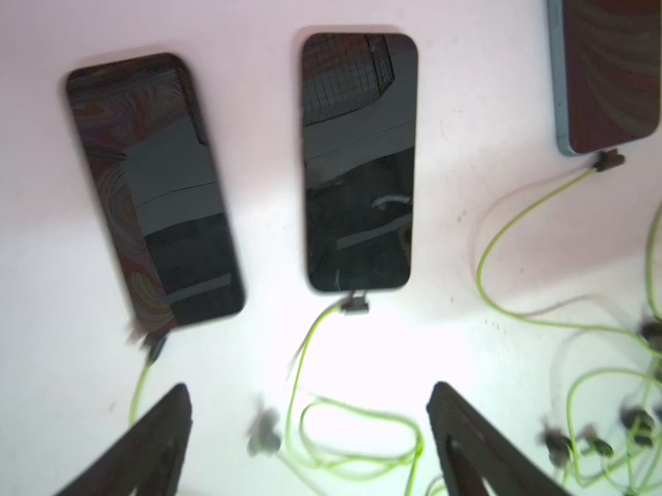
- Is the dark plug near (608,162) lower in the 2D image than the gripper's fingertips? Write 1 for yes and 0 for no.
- 0
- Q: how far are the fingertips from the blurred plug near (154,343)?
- roughly 13.2 cm
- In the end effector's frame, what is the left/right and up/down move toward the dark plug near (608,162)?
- right: 20.8 cm, then up: 4.8 cm
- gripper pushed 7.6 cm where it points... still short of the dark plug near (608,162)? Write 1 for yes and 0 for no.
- 1
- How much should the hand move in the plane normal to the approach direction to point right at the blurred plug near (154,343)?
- left: 10.0 cm, then down: 4.8 cm
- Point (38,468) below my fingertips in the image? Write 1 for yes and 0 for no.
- 1
